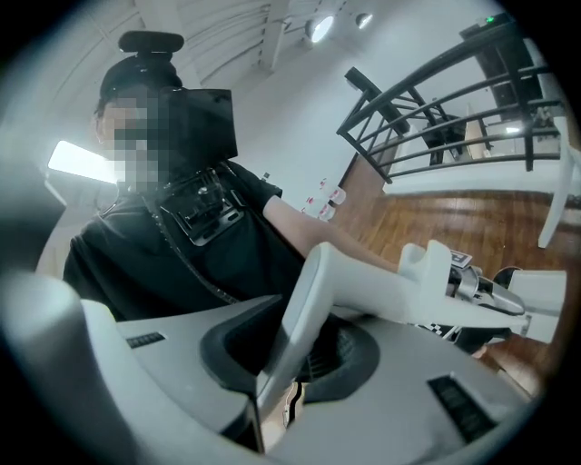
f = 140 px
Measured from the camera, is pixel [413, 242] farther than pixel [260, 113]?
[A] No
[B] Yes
A
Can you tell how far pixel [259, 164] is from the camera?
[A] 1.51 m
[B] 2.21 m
B
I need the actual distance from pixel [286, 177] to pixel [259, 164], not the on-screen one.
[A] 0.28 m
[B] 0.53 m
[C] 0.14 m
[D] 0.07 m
B
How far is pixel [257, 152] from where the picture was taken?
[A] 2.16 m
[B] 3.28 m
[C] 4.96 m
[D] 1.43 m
A
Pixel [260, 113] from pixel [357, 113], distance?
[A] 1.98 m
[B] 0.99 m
A
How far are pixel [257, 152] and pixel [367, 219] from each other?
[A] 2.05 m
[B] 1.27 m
A
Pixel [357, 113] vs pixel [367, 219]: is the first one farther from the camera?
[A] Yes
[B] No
B
